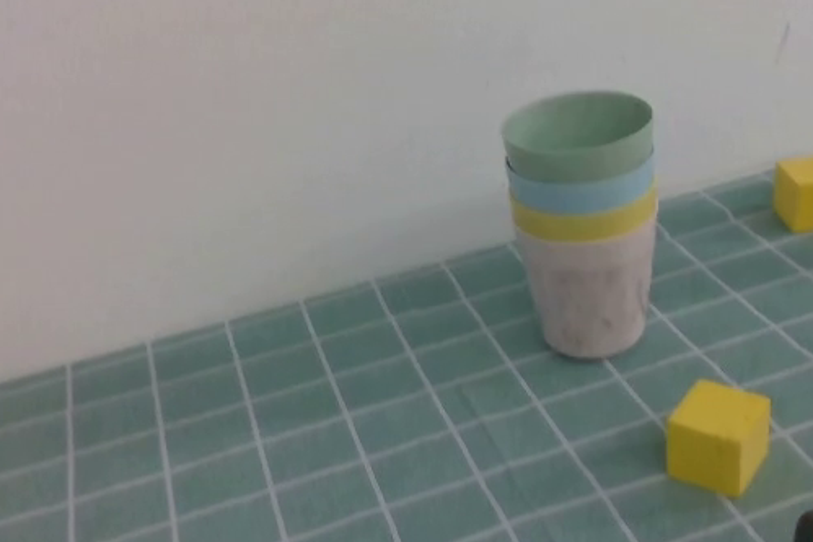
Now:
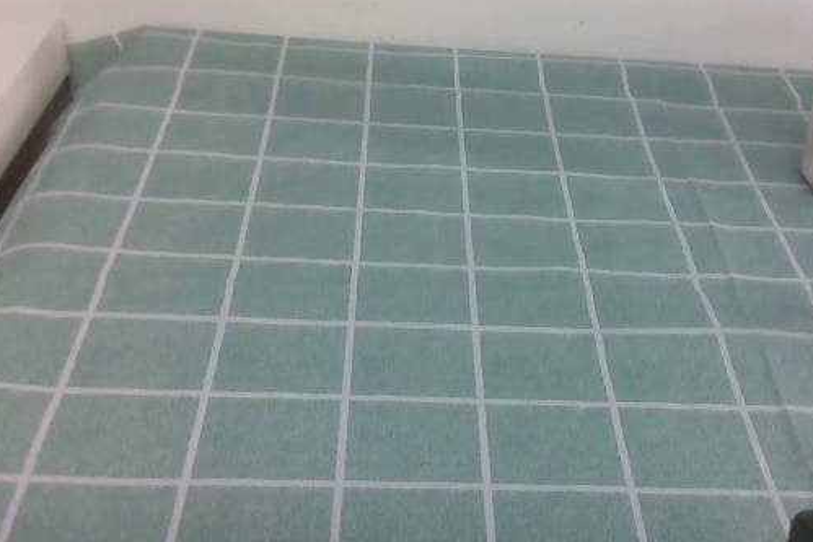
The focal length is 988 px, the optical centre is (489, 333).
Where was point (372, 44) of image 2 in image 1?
[149, 344]
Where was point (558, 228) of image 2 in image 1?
[354, 472]
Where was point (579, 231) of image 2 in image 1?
[373, 469]
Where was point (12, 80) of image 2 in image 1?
out of view
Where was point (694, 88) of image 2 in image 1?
[442, 287]
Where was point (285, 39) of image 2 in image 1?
[68, 368]
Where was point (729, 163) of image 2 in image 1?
[485, 352]
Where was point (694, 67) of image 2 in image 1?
[437, 267]
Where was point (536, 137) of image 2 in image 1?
[316, 386]
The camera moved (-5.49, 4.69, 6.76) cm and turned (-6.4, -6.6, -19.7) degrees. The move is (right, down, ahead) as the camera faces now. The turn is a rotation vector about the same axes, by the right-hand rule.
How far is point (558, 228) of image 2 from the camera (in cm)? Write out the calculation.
Same point in image 1: (354, 472)
Lens distortion: small
With the camera's turn undone = (354, 472) rotated by (6.4, 6.6, 19.7) degrees = (448, 329)
Shift in x = 448 - 558 = -110 px
Pixels from centre = 448 - 489 = -41 px
Depth = (focal length · move right - pixels from centre · move ahead) / shift = (988 · (-5.49) - (-41) · 6.76) / (-110) = (-5424.12 - (-277.16)) / (-110) = -5146.96 / (-110) = 46.8 cm
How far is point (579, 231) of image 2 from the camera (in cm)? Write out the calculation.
Same point in image 1: (373, 469)
Lens distortion: small
With the camera's turn undone = (373, 469) rotated by (6.4, 6.6, 19.7) degrees = (466, 332)
Shift in x = 466 - 579 = -113 px
Pixels from centre = 466 - 489 = -23 px
Depth = (focal length · move right - pixels from centre · move ahead) / shift = (988 · (-5.49) - (-23) · 6.76) / (-113) = (-5424.12 - (-155.48)) / (-113) = -5268.64 / (-113) = 46.6 cm
